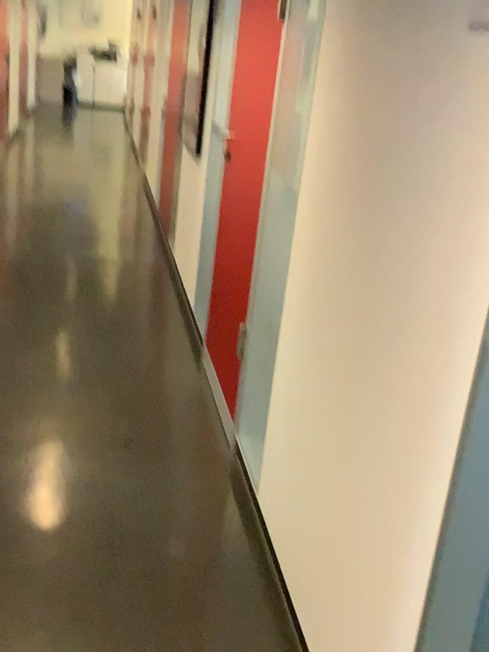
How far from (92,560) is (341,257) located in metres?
1.16

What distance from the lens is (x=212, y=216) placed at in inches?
156

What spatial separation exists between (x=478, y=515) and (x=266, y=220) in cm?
173

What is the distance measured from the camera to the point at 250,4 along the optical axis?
3434 millimetres

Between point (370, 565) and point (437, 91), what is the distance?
88 cm

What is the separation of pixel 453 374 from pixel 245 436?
1623 mm

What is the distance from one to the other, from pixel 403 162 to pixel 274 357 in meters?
1.08

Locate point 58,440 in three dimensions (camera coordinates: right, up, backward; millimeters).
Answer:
(-683, -422, -3218)

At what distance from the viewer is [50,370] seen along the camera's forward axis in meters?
3.86

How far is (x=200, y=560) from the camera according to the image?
2.58 m

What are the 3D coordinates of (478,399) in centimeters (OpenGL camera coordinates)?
(36, -11, -135)

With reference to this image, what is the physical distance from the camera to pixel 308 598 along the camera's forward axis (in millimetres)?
2052

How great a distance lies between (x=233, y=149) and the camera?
3617 millimetres

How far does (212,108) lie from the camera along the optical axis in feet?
13.8

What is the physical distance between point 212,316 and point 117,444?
802mm

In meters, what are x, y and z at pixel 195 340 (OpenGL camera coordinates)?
(-0.23, -0.07, -4.21)

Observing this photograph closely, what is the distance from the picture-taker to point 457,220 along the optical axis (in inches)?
55.8

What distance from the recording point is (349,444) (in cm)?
189
